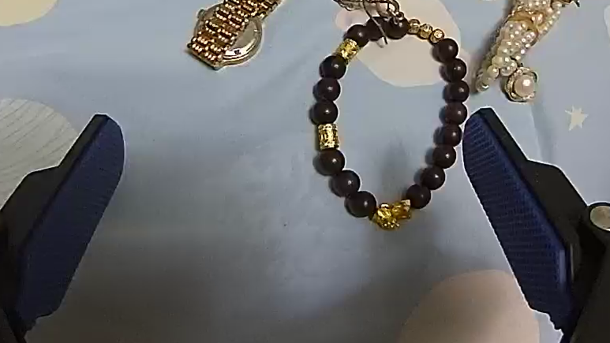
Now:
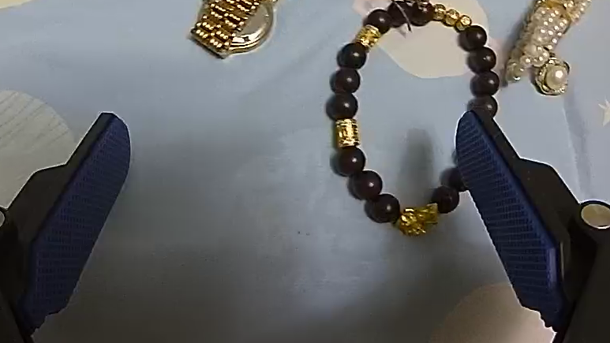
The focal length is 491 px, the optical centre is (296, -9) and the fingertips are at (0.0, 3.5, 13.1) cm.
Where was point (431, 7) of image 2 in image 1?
[406, 22]
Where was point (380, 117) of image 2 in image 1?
[358, 122]
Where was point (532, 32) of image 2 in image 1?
[499, 44]
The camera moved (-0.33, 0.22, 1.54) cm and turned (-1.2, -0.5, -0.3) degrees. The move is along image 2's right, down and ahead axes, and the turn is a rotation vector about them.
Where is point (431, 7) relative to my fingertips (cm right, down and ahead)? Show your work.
In image 1: (406, 22)
Lens distortion: small
With the camera's turn undone = (406, 22) rotated by (1.2, 0.5, 0.3) degrees = (410, 12)
Parallax in x = 410 - 431 = -21 px
Pixels from centre = 410 - 296 = 114 px
Depth = (focal length * move right - pixels from centre * move ahead) / parallax = (491 * (-0.33) - 114 * 1.54) / (-21) = (-162.03 - 175.56) / (-21) = -337.59 / (-21) = 16.1 cm
Right of the camera = (x - centre x) * depth / focal length = (431 - 296) * 16.1 / 491 = 4.4 cm
Down from the camera = (y - centre y) * depth / focal length = (7 - (-9)) * 16.1 / 491 = 0.5 cm
From the fingertips = (right, down, depth) - fingertips = (4.4, 0.5, 16.1) - (0.0, 3.5, 13.1) = (4.4, -3.0, 3.0) cm
Between the fingers? no
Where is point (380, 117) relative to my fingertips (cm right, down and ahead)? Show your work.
In image 1: (358, 122)
Lens distortion: small
With the camera's turn undone = (358, 122) rotated by (1.2, 0.5, 0.3) degrees = (361, 112)
Parallax in x = 361 - 380 = -19 px
Pixels from centre = 361 - 296 = 65 px
Depth = (focal length * move right - pixels from centre * move ahead) / parallax = (491 * (-0.33) - 65 * 1.54) / (-19) = (-162.03 - 100.1) / (-19) = -262.13 / (-19) = 13.8 cm
Right of the camera ~ 2.4 cm
Down from the camera ~ 3.7 cm
From the fingertips = (right, down, depth) - fingertips = (2.4, 3.7, 13.8) - (0.0, 3.5, 13.1) = (2.4, 0.2, 0.7) cm
Between the fingers? maybe
